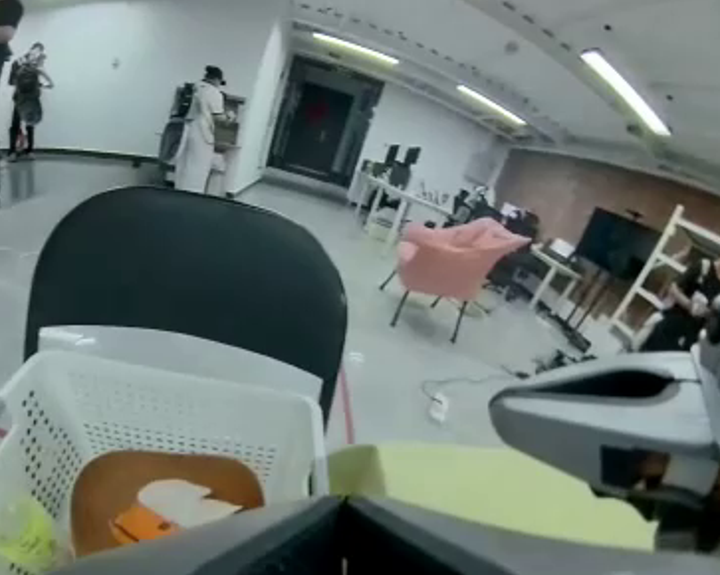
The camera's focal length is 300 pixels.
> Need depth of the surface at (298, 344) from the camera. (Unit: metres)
0.377 metres
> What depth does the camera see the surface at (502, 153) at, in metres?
5.874 metres
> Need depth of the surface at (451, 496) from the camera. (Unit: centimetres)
45.5 centimetres
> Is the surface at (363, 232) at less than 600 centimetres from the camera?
yes
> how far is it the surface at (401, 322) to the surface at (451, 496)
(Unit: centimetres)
162.8 centimetres
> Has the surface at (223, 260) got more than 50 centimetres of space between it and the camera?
no
